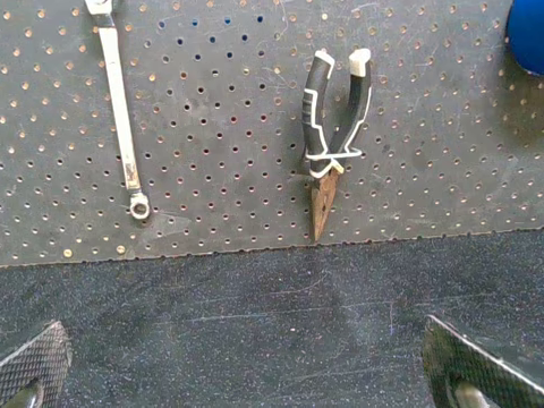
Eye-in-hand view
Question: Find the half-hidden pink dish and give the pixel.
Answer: Half-hidden pink dish not visible

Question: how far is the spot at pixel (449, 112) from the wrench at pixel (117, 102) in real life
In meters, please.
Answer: 0.290 metres

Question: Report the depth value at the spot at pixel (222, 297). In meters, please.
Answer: 0.320 metres

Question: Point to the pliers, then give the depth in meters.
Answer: (314, 116), 0.293 metres

